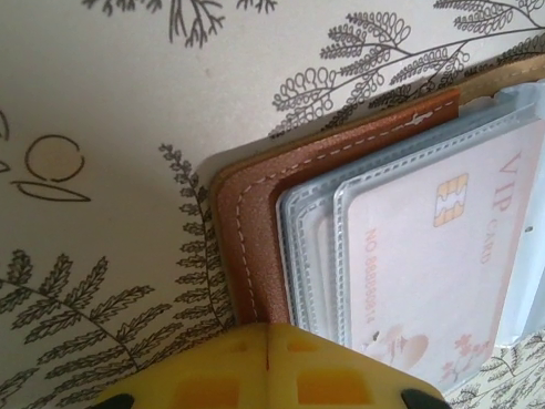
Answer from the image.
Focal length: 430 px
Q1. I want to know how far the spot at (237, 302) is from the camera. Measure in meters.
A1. Estimated at 0.089 meters.

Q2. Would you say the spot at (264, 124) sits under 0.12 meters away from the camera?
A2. yes

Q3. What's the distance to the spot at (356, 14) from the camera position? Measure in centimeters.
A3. The camera is 7.4 centimeters from the spot at (356, 14).

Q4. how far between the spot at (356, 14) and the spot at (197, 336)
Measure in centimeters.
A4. roughly 6.9 centimeters

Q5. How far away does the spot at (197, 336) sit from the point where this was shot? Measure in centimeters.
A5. Somewhere near 9.0 centimeters.

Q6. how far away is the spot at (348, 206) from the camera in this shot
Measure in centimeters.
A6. About 8.3 centimeters from the camera.

